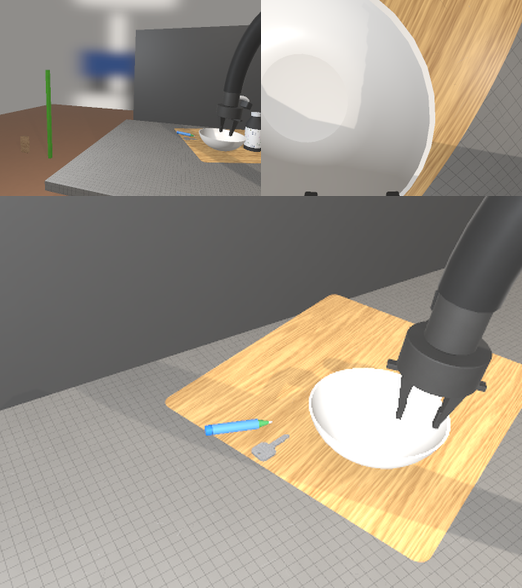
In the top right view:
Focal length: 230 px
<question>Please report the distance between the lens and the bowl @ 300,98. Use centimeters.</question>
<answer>around 15.8cm</answer>
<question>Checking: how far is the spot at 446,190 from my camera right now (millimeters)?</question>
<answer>around 201mm</answer>
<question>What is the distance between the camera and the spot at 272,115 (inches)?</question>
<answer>around 6.3in</answer>
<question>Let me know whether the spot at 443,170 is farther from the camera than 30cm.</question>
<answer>no</answer>
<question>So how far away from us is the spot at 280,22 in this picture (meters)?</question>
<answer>around 0.130m</answer>
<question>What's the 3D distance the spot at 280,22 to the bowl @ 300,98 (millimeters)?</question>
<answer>around 57mm</answer>
